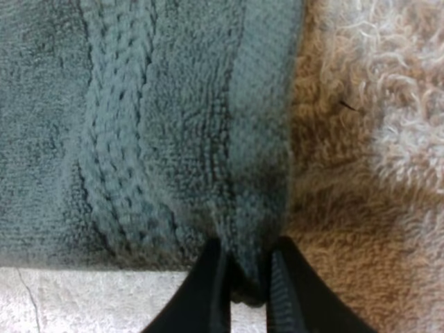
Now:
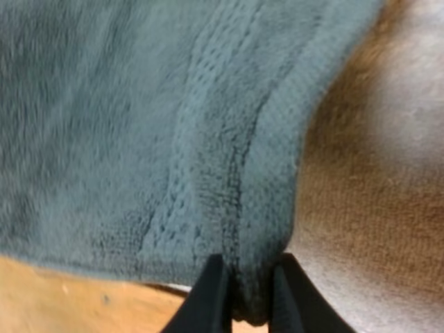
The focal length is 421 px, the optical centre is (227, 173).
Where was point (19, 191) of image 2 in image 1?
out of view
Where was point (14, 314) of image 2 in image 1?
out of view
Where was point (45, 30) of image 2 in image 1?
out of view
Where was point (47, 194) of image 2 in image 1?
out of view
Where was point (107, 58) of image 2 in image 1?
out of view
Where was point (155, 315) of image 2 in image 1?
out of view
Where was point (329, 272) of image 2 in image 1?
out of view
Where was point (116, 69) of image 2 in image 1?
out of view
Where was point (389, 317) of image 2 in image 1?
out of view
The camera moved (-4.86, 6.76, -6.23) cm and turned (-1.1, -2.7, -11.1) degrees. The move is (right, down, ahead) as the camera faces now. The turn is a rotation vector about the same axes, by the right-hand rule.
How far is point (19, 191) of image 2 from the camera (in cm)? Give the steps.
Match in image 1: out of view, so can't triangulate
Depth ≈ 19.1 cm
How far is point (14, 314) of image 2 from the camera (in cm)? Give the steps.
Match in image 1: out of view, so can't triangulate
Depth ≈ 32.9 cm
